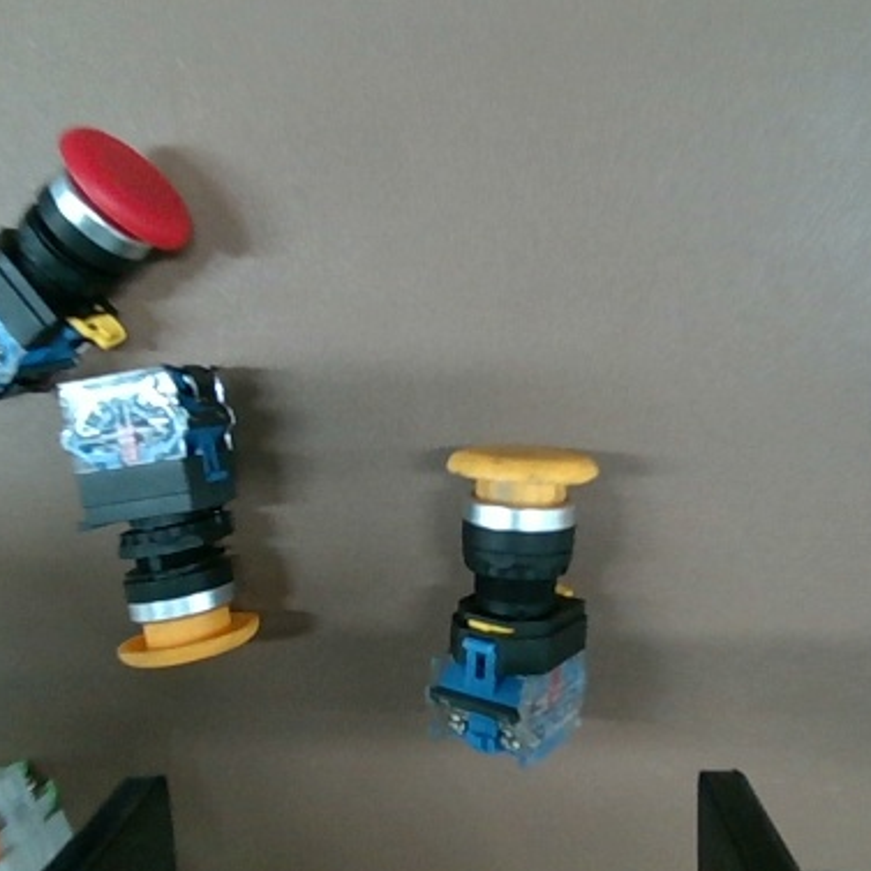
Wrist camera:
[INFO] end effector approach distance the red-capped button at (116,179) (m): 0.076
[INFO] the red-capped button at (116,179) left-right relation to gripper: left
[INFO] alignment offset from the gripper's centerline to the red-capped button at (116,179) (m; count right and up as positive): [-0.084, 0.124]
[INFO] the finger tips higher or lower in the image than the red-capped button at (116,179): lower
